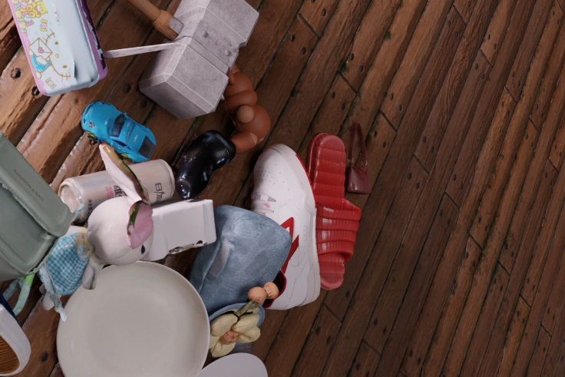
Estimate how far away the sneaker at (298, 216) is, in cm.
100.2
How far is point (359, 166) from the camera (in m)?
1.155
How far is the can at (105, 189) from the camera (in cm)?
84.9
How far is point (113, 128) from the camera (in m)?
0.852
